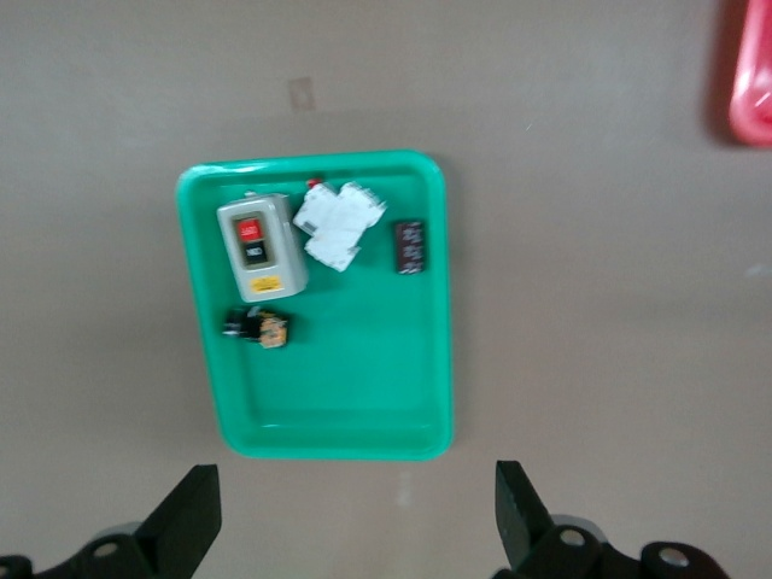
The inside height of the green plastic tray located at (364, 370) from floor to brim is 1.1in.
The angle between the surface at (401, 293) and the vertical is 89 deg.
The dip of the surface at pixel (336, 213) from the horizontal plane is 2 deg.
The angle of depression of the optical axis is 71 deg.
